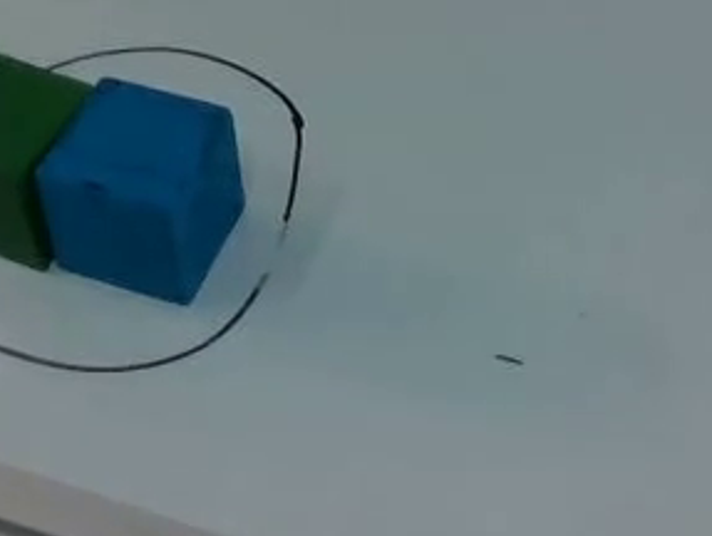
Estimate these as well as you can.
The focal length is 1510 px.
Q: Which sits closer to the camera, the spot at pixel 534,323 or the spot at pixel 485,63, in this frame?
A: the spot at pixel 534,323
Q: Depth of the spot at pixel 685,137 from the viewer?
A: 542 millimetres
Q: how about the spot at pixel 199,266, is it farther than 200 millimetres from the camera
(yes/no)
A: yes
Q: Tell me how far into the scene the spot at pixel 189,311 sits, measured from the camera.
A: 496 millimetres
